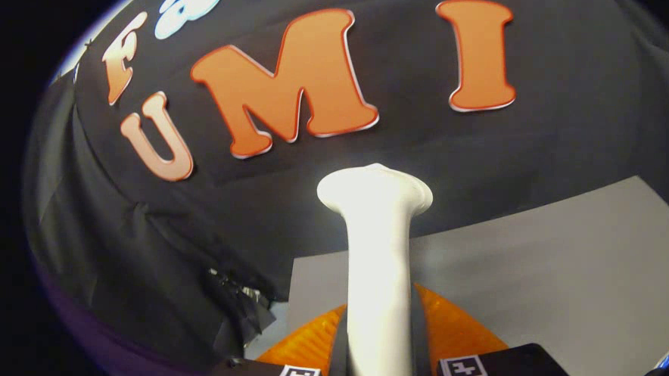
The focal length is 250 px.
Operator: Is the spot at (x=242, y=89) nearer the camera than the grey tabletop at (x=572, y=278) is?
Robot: No.
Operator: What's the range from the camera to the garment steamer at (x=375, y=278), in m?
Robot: 0.118 meters from the camera.
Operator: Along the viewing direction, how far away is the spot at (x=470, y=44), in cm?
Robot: It's roughly 35.9 centimeters from the lens.
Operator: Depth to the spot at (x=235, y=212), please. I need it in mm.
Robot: Looks like 785 millimeters.
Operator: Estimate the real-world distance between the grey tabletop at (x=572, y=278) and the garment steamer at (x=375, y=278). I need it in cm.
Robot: roughly 20.9 centimeters
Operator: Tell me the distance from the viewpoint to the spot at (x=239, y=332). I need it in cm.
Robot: About 113.3 centimeters from the camera.
